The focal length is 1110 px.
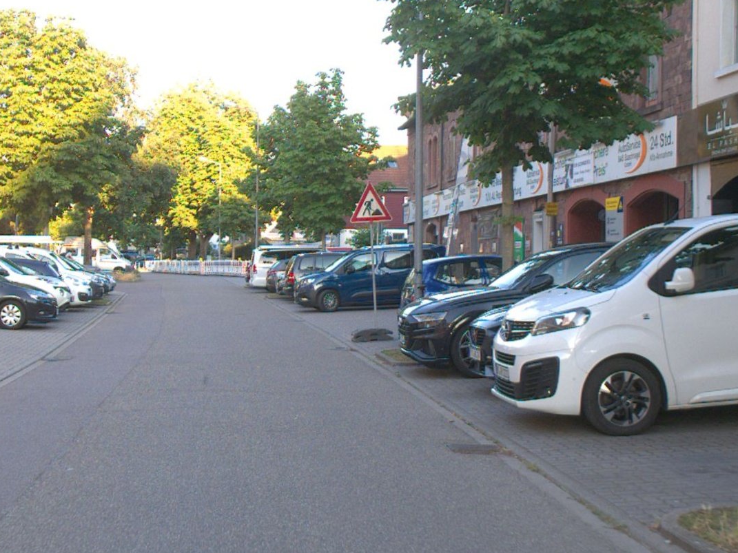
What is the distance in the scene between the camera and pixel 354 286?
32.6 metres

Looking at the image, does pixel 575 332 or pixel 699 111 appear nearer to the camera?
pixel 575 332

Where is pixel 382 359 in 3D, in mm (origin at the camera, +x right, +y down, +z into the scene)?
(206, 1259, 17947)

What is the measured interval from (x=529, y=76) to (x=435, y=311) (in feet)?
11.3

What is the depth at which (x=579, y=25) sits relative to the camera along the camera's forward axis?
55.9 ft

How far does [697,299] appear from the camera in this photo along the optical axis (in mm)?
10261

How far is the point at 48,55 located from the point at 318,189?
36.8ft

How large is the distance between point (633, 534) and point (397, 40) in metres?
13.8

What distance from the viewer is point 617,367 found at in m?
10.2

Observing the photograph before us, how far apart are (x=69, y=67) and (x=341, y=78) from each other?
36.7 feet

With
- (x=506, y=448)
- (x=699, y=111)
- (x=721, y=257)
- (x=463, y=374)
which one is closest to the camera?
(x=506, y=448)

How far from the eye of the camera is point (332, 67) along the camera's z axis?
4257 centimetres

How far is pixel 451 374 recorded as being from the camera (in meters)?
15.3

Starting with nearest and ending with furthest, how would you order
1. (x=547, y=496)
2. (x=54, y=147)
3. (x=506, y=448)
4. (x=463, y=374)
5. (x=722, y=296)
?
1. (x=547, y=496)
2. (x=506, y=448)
3. (x=722, y=296)
4. (x=463, y=374)
5. (x=54, y=147)

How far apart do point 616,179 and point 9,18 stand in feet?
68.8

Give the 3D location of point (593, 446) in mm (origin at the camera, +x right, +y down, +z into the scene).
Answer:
(1846, 1342, 9436)

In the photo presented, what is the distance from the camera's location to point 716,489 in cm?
780

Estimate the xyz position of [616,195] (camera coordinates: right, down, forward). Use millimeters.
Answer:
(5904, -1866, 27340)

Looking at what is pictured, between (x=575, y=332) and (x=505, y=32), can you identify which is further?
(x=505, y=32)

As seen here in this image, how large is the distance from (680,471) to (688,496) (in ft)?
3.00

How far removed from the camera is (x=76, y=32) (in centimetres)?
3639

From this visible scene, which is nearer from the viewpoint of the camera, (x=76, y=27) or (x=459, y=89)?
(x=459, y=89)

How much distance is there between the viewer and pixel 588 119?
1998 centimetres
